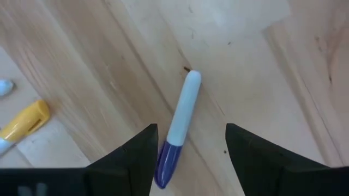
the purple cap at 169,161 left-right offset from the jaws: 1.5 centimetres left
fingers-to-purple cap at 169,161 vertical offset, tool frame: 2.8 centimetres down
